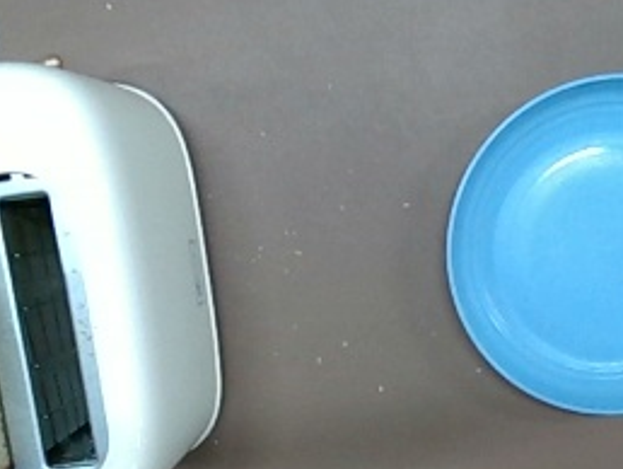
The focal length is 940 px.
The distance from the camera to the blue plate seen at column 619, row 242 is 56.3cm.
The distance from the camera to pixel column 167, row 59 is 59.3cm.
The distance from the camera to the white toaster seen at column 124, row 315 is 44.0cm.
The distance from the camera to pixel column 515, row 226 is 56.8cm.
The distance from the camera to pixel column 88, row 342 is 43.9cm.
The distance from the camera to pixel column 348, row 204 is 58.5cm.
